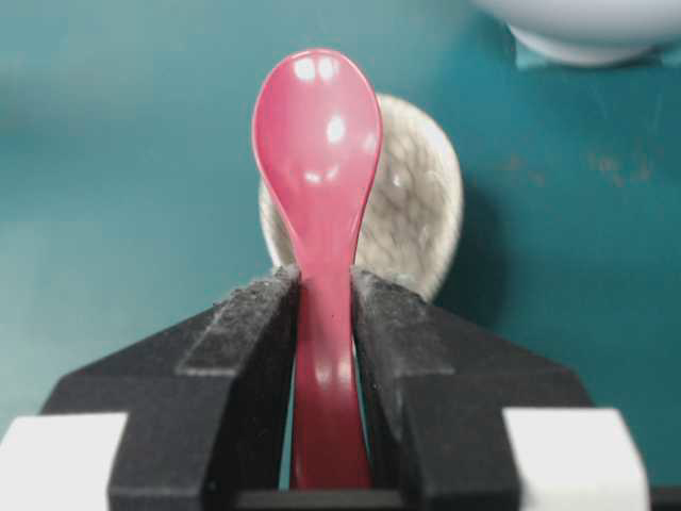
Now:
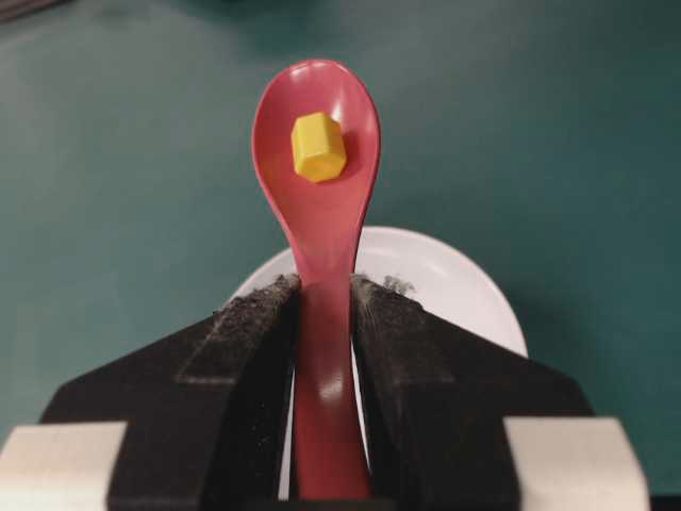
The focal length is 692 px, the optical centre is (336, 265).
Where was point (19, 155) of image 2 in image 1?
out of view
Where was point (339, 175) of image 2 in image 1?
moved
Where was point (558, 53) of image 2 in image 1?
out of view
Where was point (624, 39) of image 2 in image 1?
out of view
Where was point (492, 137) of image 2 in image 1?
out of view
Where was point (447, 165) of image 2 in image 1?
out of view
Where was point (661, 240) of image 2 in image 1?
out of view
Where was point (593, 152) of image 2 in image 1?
out of view
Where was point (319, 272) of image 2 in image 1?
moved
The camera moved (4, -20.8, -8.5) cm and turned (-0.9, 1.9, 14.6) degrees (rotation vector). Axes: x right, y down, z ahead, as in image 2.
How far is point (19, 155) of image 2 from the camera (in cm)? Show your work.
Same point in image 1: out of view, so can't triangulate
Depth by eye ≈ 51.9 cm
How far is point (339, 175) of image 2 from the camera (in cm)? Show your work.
Same point in image 1: it moved, so can't triangulate
Depth by eye ≈ 17.8 cm
